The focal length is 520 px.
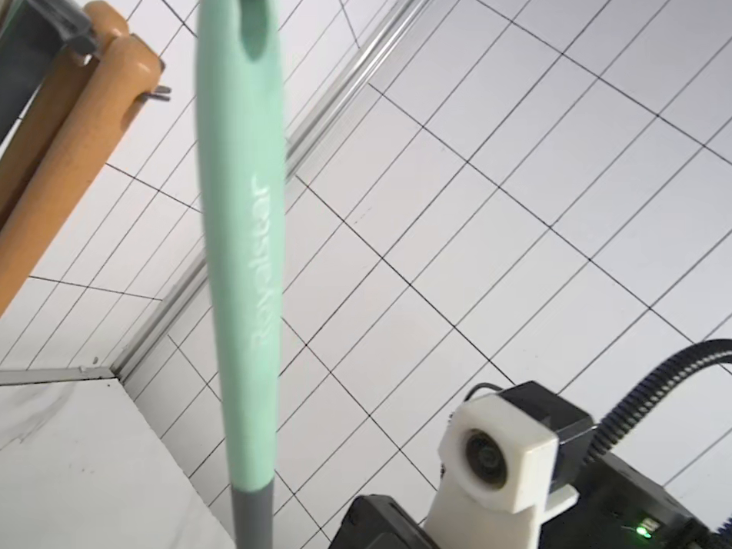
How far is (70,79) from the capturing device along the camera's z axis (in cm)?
17.1

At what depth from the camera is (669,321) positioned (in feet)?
2.26

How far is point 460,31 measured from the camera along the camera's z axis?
2.582 feet

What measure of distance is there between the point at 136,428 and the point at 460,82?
0.65m

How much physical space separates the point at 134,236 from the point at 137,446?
0.928 feet

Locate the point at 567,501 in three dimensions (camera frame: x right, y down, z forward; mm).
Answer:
(70, 79, 209)

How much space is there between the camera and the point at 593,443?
22.5 centimetres

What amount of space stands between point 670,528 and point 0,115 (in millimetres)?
321

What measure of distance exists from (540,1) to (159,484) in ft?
2.58

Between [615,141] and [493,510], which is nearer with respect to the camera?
[493,510]

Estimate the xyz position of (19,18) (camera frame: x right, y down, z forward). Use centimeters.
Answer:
(-11.6, -8.1, 15.7)

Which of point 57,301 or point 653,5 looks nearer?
point 57,301

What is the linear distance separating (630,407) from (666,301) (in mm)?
513

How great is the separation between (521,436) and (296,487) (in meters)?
0.62

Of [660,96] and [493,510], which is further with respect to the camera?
[660,96]

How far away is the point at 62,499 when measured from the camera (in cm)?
49.9

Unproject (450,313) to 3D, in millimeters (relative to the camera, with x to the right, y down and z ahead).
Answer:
(103, 51, 737)

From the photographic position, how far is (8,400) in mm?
539

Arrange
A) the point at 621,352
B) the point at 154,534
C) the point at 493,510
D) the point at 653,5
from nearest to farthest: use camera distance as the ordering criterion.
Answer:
the point at 493,510, the point at 154,534, the point at 621,352, the point at 653,5

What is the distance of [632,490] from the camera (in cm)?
26.0

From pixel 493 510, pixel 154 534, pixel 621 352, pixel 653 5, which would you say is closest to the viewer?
pixel 493 510

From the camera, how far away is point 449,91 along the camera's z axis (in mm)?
780

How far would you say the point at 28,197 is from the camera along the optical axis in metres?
0.17
